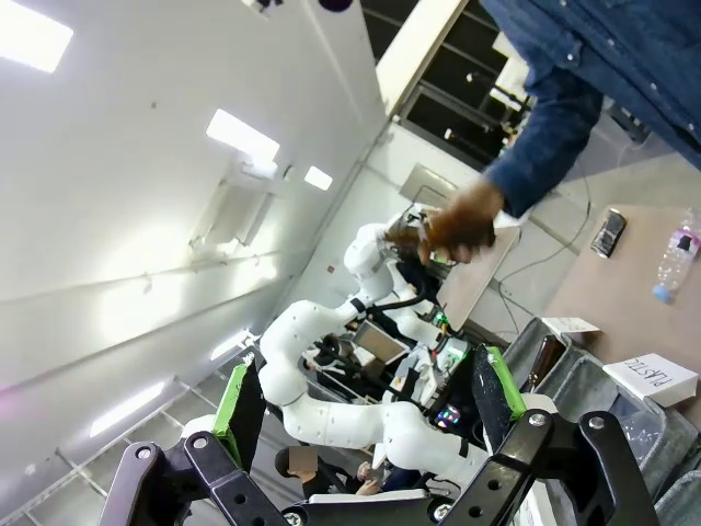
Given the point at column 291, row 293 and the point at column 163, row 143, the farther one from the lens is the point at column 291, row 293.
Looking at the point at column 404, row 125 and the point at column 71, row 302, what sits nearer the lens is the point at column 71, row 302.
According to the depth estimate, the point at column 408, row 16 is 5.2 m from the camera.
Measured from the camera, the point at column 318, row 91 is 3.3 m away.
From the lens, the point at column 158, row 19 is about 1.4 m away.
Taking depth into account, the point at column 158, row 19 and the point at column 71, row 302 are 1.5 m apart.
